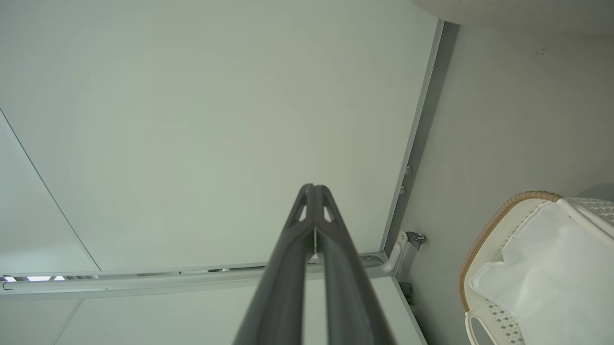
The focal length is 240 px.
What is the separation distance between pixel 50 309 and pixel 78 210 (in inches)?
12.99

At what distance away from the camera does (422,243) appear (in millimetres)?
815

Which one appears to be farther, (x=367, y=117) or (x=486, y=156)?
(x=367, y=117)

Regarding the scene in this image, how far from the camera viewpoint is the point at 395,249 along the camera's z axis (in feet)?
2.83

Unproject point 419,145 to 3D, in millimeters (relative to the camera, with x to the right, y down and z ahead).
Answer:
(402, -92, 832)

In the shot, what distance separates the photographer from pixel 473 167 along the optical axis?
23.64 inches

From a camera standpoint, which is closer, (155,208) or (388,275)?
(155,208)

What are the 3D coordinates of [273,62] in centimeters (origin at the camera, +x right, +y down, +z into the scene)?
(-8.7, -28.8, 61.6)

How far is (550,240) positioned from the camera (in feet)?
1.21

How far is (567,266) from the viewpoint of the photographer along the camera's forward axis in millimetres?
349

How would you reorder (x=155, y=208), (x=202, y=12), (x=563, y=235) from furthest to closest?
(x=155, y=208) → (x=202, y=12) → (x=563, y=235)

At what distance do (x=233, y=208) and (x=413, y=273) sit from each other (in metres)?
0.73

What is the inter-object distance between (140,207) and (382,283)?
90.3cm

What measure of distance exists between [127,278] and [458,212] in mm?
1139

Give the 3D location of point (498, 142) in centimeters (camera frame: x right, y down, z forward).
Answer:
(43.6, -6.8, 52.5)

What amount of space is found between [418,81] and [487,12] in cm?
44.4

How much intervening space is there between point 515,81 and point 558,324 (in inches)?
17.86

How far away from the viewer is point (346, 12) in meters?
0.57

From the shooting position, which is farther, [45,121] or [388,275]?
[388,275]

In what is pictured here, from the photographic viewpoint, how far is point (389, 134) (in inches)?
29.42

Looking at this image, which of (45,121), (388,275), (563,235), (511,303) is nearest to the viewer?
(563,235)

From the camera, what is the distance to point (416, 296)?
88.1 centimetres

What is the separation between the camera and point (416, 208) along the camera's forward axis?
871mm
